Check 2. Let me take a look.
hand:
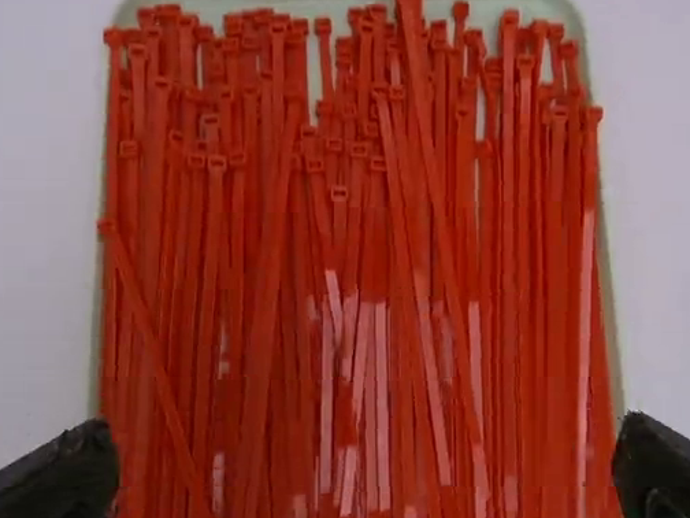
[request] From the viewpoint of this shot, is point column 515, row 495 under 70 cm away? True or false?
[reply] True
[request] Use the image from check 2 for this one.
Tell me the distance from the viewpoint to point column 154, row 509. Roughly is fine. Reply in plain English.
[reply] The z-distance from the camera to point column 154, row 509 is 26 cm.
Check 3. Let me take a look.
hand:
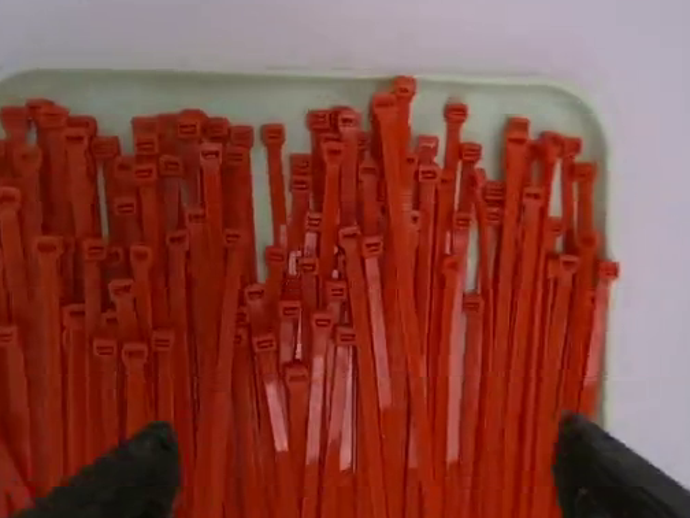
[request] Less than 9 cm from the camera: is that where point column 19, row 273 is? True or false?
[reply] False
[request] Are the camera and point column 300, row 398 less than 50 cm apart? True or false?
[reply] True
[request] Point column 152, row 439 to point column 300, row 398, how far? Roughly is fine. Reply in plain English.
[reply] Straight-line distance, point column 152, row 439 to point column 300, row 398: 15 cm.
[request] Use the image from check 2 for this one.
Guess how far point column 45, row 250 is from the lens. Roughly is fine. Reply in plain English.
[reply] By my estimate, point column 45, row 250 is 28 cm from the camera.
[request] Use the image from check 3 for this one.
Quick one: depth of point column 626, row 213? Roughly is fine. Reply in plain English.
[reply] The distance from the camera to point column 626, row 213 is 25 cm.
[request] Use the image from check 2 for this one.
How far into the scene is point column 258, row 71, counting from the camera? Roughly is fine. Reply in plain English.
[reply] The distance from the camera to point column 258, row 71 is 29 cm.
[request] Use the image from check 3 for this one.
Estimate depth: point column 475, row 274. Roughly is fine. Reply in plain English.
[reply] The estimated depth of point column 475, row 274 from the camera is 24 cm.
